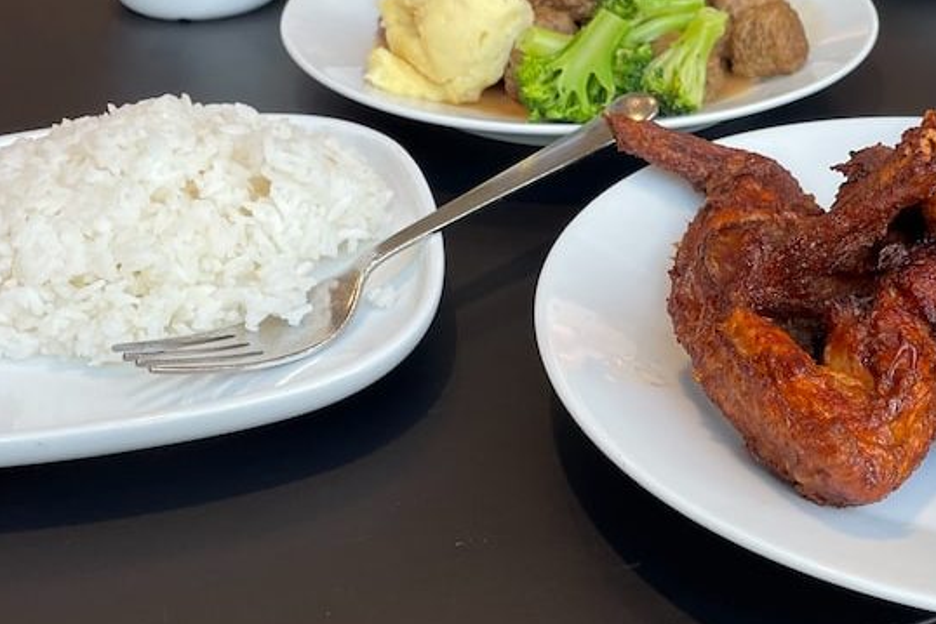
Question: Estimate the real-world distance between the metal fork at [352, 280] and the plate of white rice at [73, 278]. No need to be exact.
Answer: ~8 centimetres

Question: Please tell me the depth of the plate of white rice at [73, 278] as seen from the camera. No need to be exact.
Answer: ~49 centimetres

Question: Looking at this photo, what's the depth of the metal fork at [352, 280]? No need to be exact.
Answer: ~50 centimetres

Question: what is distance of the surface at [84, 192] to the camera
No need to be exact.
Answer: ~51 centimetres

